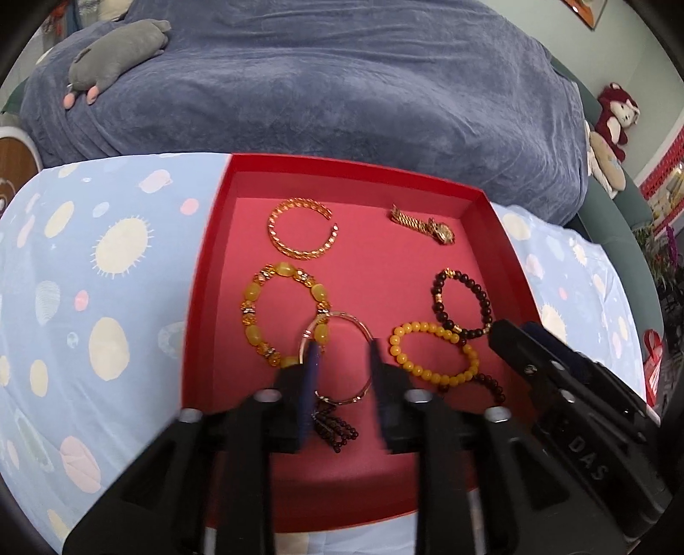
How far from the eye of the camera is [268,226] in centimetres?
19.9

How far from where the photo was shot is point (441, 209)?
0.25 metres

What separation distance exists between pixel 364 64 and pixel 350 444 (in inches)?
34.98

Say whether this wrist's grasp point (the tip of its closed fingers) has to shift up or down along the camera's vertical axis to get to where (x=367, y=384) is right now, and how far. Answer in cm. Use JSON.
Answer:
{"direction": "down", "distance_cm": 3.5}

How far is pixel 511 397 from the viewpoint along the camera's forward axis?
0.571ft

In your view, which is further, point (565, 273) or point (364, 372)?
point (565, 273)

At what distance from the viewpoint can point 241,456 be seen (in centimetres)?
5.1

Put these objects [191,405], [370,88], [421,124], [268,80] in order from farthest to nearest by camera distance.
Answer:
[421,124] > [370,88] > [268,80] > [191,405]

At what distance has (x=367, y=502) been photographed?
0.12m

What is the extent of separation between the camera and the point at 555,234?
0.33 m

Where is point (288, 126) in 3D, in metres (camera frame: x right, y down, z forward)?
(-0.132, -0.368, 0.555)

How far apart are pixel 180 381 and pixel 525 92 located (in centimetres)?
135.9

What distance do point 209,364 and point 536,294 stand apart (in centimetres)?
32.0

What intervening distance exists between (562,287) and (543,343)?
23.1 cm

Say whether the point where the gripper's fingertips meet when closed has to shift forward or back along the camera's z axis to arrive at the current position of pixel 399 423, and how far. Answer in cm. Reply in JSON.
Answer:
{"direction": "back", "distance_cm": 6.3}

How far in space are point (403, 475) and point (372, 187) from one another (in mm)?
228

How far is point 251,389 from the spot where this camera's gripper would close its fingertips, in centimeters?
6.7

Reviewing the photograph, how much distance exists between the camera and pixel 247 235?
0.647 feet

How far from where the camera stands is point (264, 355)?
155 millimetres

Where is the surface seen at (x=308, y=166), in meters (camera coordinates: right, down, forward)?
(-0.028, -0.088, 0.195)

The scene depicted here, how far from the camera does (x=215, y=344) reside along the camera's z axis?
0.15m

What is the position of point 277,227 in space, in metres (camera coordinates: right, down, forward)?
(-0.053, -0.040, 0.206)

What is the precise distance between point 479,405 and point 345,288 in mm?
141

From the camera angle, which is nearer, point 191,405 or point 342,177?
point 191,405

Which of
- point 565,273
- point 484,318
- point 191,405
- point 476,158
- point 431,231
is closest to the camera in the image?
point 191,405

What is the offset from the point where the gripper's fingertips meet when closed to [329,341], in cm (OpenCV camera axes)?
(-0.8, 0.8, 4.2)

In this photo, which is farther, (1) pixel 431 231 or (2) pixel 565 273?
(2) pixel 565 273
